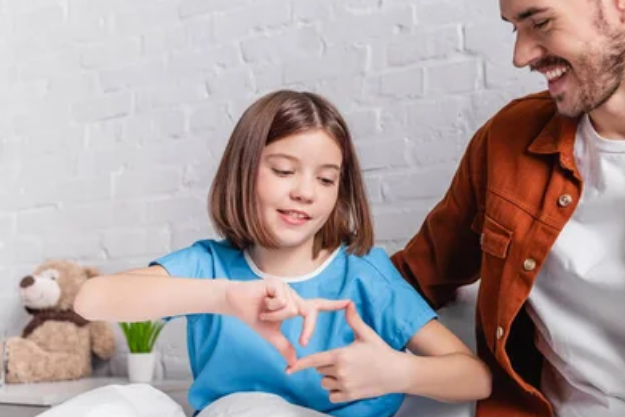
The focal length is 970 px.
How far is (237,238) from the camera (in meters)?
1.83

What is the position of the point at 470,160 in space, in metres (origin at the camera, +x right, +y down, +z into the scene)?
(0.31, -0.09, 1.86)

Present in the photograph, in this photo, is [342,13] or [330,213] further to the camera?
[342,13]

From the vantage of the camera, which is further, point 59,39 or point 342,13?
point 59,39

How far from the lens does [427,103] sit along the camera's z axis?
2273mm

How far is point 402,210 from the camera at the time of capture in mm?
2319

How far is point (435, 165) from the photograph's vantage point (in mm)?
2266

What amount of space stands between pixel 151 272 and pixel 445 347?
0.53 metres

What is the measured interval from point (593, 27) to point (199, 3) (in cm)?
145

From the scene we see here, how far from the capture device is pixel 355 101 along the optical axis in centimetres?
240

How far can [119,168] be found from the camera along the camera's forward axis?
2.89 meters

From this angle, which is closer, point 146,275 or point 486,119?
point 146,275

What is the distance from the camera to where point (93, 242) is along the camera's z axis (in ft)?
9.67

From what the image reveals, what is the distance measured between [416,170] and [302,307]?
915 mm

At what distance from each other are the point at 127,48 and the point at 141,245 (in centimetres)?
58

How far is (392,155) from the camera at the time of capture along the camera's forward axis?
7.65 ft

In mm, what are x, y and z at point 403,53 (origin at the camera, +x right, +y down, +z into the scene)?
(220, -375, 2319)

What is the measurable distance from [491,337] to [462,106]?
2.29 feet

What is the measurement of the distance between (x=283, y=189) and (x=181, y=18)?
119cm

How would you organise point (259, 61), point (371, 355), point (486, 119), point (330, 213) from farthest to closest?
point (259, 61) → point (486, 119) → point (330, 213) → point (371, 355)

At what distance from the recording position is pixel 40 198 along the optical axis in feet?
10.1

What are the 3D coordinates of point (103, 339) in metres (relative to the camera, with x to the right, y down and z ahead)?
(-0.59, 0.37, 2.80)

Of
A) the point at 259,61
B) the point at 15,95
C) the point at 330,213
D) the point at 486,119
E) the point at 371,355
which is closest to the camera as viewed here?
the point at 371,355
